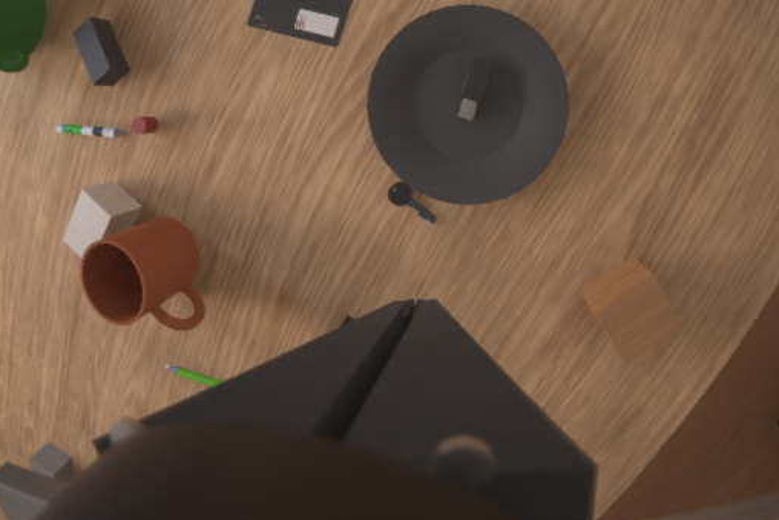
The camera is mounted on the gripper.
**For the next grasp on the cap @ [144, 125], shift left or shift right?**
Left.

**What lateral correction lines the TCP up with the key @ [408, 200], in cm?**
3.6 cm to the left.

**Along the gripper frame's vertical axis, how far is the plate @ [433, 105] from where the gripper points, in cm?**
7.4 cm up.

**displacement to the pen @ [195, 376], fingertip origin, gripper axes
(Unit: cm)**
25.8 cm to the left, 17.7 cm down, 26.1 cm forward.

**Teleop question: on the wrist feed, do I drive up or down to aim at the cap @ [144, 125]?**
Up.

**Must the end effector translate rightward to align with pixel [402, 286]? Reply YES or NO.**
NO.

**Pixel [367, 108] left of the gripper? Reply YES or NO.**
YES.

